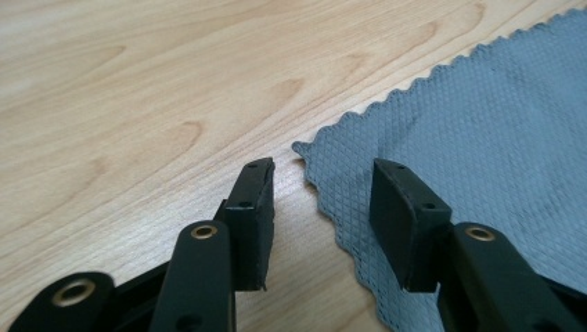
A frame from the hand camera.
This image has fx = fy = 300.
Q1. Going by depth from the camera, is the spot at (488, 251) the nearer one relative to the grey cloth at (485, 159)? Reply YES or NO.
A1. YES

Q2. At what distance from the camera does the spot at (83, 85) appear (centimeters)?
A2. 14.1 cm

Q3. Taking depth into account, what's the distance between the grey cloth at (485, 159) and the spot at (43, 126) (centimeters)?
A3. 19.1 cm

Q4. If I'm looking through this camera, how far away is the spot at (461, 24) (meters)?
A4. 0.162 m

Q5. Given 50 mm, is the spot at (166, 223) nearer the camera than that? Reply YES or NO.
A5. NO

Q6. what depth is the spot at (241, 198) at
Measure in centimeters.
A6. 7.5 cm

